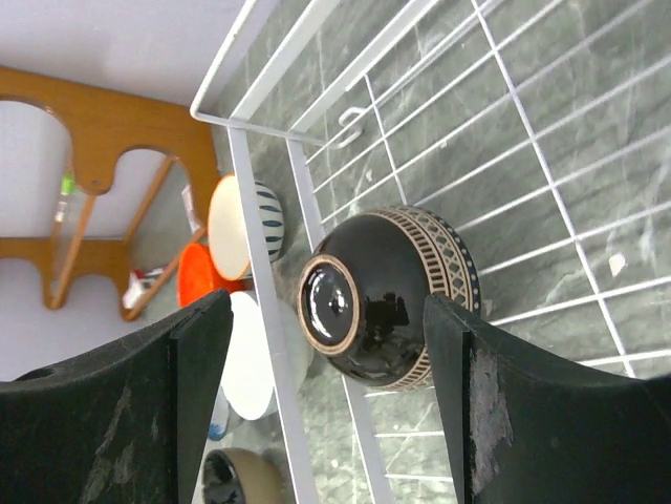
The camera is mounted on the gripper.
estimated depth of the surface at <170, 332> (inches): 3.9
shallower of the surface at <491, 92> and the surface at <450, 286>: surface at <450, 286>
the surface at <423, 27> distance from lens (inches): 12.0
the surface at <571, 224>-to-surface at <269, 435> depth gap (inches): 9.8
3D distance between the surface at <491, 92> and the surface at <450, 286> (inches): 5.4
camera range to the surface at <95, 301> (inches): 34.6
